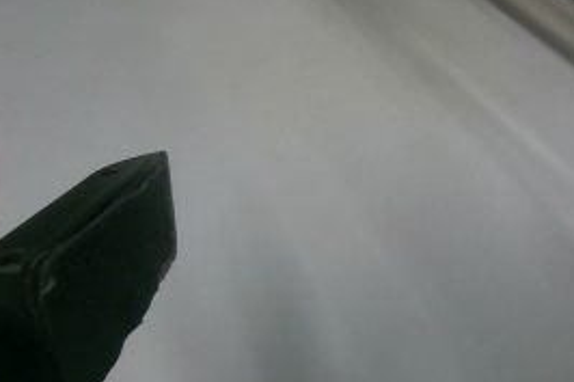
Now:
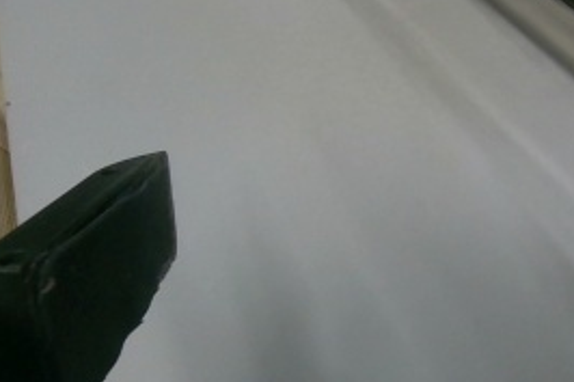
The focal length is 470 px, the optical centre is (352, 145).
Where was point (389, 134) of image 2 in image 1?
[369, 120]
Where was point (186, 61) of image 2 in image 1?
[164, 57]
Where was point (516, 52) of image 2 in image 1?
[500, 33]
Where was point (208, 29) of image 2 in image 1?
[186, 25]
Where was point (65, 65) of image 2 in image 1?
[43, 67]
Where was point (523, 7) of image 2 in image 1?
out of view
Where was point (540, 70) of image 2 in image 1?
[525, 49]
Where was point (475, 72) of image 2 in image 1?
[458, 54]
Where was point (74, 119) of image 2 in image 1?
[50, 119]
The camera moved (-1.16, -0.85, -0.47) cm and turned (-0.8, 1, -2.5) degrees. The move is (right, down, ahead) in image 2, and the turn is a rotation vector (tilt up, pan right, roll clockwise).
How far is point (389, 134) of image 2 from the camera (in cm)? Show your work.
Match in image 1: (369, 120)
Lens distortion: small
With the camera's turn undone = (369, 120) rotated by (0.8, -1, 2.5) degrees = (362, 114)
Shift in x = 362 - 389 = -27 px
Pixels from centre = 362 - 352 = 10 px
Depth = (focal length * move right - pixels from centre * move ahead) / shift = (470 * (-1.16) - 10 * (-0.47)) / (-27) = (-545.2 - (-4.7)) / (-27) = -540.5 / (-27) = 20.0 cm
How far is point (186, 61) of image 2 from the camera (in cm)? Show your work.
Match in image 1: (164, 57)
Lens distortion: small
With the camera's turn undone = (164, 57) rotated by (0.8, -1, 2.5) degrees = (158, 41)
Shift in x = 158 - 186 = -28 px
Pixels from centre = 158 - 352 = -194 px
Depth = (focal length * move right - pixels from centre * move ahead) / shift = (470 * (-1.16) - (-194) * (-0.47)) / (-28) = (-545.2 - 91.18) / (-28) = -636.38 / (-28) = 22.7 cm
